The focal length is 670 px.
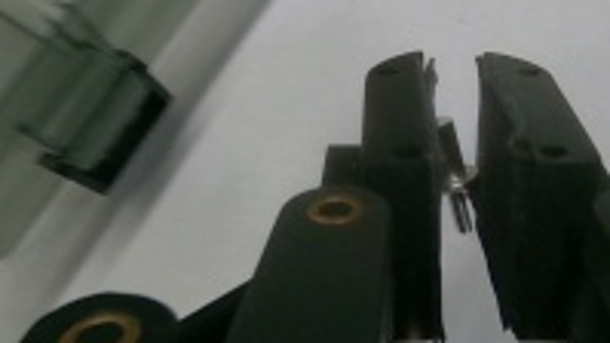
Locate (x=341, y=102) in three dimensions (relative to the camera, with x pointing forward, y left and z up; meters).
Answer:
(0.161, -0.009, 0.017)

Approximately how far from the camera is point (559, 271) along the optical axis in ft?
0.277

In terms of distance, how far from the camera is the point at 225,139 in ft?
0.527

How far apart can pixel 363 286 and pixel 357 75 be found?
3.93 inches

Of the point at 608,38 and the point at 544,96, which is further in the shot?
the point at 608,38

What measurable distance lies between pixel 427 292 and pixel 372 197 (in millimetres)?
16

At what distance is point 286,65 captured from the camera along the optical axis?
16.3cm

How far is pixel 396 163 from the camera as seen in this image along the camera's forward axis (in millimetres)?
86

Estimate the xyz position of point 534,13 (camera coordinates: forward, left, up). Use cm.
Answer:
(16.2, -5.8, 4.0)

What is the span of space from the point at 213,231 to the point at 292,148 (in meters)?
0.026

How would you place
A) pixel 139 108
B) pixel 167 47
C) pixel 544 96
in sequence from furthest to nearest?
pixel 167 47 > pixel 139 108 > pixel 544 96

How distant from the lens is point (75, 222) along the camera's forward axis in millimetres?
159

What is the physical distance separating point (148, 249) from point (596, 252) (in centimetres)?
10.7

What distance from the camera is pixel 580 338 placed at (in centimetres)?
8.4

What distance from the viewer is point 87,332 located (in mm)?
69

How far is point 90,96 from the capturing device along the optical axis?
13.1 centimetres

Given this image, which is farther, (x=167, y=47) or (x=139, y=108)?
(x=167, y=47)

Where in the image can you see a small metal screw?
[458, 194]
